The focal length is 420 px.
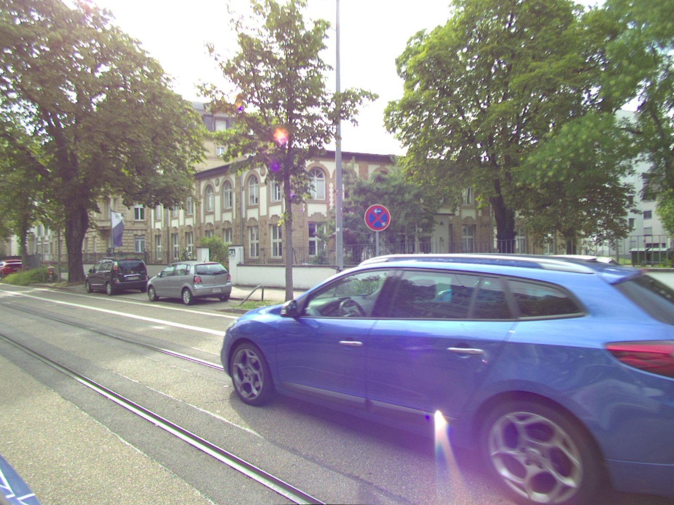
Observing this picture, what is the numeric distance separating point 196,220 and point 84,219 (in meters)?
9.84

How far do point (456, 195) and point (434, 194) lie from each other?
3.57 ft

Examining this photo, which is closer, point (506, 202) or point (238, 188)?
point (506, 202)

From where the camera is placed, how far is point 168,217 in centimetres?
3700

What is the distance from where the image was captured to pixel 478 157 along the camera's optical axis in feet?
66.9

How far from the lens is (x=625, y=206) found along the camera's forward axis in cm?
1732

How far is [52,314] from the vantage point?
11.5 metres

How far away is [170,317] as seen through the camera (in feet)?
36.2

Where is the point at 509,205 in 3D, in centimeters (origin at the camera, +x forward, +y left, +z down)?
(1982, -802, -215)

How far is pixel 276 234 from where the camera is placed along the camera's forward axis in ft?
90.8

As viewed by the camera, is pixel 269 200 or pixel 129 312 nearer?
pixel 129 312

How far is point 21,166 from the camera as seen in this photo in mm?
23101

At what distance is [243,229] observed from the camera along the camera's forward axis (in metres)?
29.8

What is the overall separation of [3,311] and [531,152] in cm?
1955

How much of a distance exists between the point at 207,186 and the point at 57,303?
755 inches

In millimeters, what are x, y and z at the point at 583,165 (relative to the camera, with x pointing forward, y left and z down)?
(17825, -10282, -3549)

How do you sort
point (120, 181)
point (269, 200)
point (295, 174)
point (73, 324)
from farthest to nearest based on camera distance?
point (269, 200) → point (120, 181) → point (295, 174) → point (73, 324)

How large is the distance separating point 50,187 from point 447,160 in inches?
820

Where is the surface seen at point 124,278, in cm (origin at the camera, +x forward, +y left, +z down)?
(1829, 938, 111)

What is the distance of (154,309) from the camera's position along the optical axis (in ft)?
42.7

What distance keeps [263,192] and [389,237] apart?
1086 cm

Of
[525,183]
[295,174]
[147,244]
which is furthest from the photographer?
[147,244]

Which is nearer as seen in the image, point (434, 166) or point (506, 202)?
point (506, 202)
